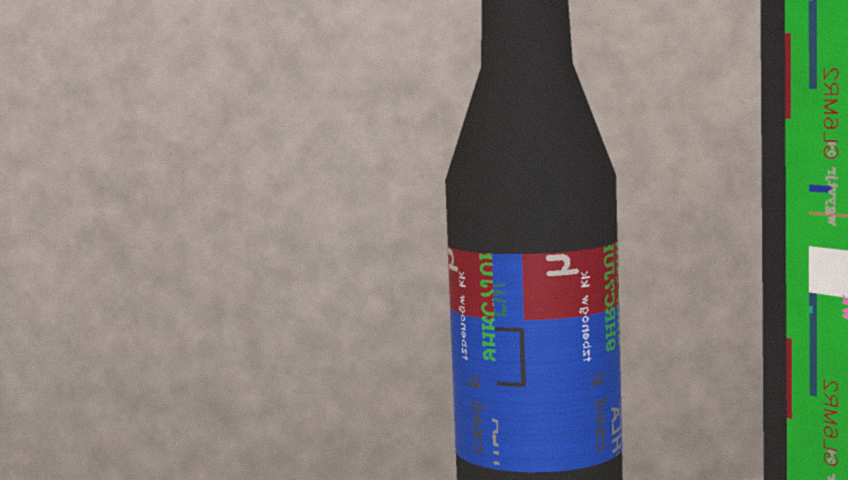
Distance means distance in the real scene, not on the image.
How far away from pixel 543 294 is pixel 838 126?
0.124 m

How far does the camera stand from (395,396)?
2.826m

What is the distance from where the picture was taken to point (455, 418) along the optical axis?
47.4 centimetres

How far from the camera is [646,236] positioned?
2.680m

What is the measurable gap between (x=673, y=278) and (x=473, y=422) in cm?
227.5

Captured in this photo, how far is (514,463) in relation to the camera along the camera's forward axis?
1.483ft

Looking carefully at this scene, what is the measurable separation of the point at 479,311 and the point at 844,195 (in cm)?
14.0

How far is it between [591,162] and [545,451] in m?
0.099

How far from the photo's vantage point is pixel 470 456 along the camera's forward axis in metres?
0.464

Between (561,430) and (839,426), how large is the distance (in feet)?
0.361

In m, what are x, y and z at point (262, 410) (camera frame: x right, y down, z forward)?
(-0.352, 0.371, 2.887)

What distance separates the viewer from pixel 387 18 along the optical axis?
2716 mm

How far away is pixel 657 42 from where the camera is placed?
2.623 meters

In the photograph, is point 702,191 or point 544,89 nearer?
point 544,89

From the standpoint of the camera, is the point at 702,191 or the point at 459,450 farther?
the point at 702,191

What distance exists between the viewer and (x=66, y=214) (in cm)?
290.8

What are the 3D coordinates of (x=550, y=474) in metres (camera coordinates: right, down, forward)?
(0.043, 0.080, 0.451)

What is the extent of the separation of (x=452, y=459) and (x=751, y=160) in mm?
880

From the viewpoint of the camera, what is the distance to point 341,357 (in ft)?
9.307

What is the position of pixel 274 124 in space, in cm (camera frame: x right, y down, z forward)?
(-31.5, -24.3, 279.2)
